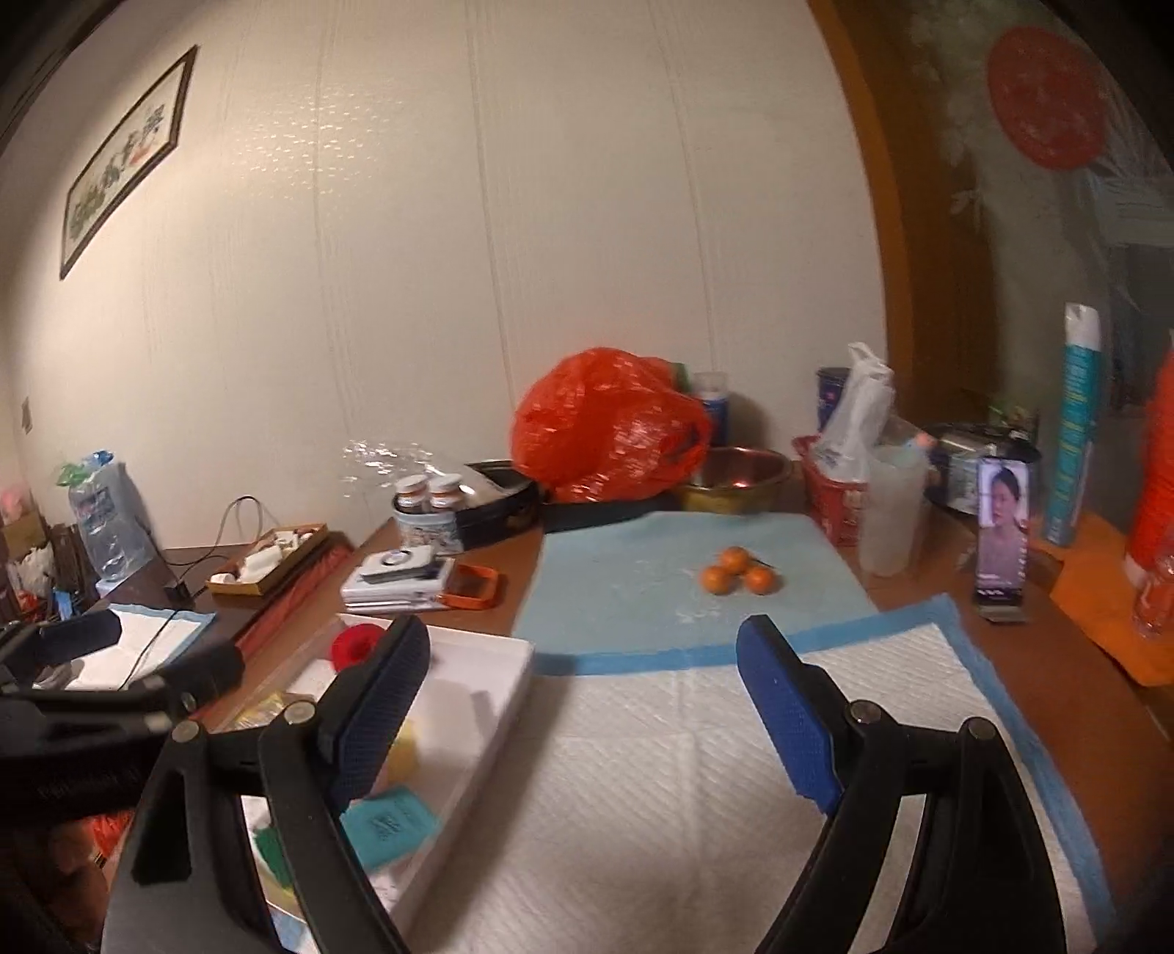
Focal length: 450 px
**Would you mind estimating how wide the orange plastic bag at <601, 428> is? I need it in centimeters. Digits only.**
28.2

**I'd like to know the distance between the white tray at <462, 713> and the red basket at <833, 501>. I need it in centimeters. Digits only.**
48.5

